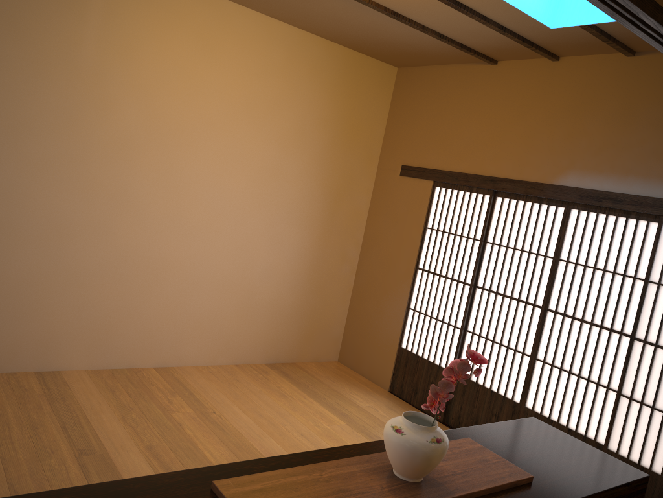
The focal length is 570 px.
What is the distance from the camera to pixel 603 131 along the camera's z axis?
4014 mm

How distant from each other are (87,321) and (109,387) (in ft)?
1.79

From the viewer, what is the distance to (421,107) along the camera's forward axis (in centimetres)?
544

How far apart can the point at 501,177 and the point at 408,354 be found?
179 cm

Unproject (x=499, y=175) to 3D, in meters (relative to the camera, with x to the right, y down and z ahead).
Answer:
(1.36, -0.46, 4.66)

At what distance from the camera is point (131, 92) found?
14.1ft

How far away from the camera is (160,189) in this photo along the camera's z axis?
4553mm

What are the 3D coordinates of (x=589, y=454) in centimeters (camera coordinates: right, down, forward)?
(97, 83, 216)

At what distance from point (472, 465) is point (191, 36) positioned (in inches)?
151

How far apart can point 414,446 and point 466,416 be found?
339 centimetres

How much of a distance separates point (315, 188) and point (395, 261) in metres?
1.03

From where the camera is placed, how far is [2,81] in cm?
379

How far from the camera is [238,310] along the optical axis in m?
5.18

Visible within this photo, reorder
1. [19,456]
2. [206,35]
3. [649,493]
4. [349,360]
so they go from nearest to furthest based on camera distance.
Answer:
1. [19,456]
2. [649,493]
3. [206,35]
4. [349,360]

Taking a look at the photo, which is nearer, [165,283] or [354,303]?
[165,283]

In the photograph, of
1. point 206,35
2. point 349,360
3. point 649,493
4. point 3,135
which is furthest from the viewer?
point 349,360

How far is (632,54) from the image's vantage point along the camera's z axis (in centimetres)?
387

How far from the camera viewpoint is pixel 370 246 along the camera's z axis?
5794mm

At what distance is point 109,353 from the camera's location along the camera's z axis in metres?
4.55

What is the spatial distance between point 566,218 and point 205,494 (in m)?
3.55

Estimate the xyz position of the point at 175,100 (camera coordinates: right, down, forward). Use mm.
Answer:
(-1224, -1033, 4493)

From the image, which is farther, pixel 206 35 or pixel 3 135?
pixel 206 35
